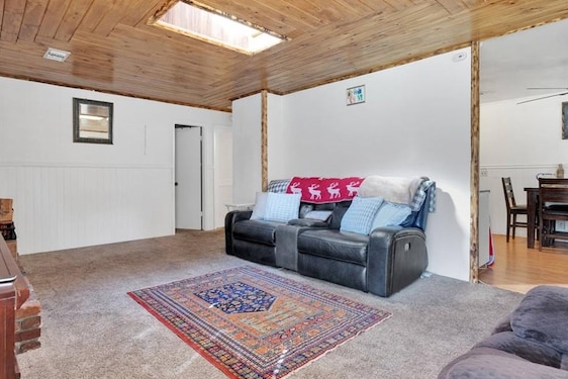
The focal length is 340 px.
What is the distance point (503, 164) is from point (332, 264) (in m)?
4.50

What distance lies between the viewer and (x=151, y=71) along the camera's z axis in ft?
13.4

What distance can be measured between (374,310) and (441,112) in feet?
7.03

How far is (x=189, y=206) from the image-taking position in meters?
6.29

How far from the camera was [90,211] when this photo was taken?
4.80 meters

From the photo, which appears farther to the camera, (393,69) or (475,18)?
(393,69)

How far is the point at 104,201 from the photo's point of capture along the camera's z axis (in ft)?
16.2

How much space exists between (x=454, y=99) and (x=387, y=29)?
1.00 metres

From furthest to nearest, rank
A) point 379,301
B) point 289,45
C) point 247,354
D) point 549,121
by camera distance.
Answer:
point 549,121, point 289,45, point 379,301, point 247,354

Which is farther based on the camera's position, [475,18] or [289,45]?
[289,45]

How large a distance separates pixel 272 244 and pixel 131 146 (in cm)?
305

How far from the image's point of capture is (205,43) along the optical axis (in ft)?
10.7

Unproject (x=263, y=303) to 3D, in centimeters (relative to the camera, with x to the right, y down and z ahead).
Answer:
(-17, 91, 264)

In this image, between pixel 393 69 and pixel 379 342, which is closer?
pixel 379 342

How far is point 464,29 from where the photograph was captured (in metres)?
3.00

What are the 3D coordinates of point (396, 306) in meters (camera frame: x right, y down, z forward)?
(0.87, 0.91, 2.63)

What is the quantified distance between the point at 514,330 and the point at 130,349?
190 centimetres

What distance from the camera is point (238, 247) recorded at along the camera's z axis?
13.4ft

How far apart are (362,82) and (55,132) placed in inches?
162

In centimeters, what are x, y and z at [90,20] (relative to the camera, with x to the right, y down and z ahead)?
(-160, -139, 271)

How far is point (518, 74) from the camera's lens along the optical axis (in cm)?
445

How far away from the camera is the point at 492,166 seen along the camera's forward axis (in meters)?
6.02

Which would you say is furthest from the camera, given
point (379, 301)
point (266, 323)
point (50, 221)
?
point (50, 221)
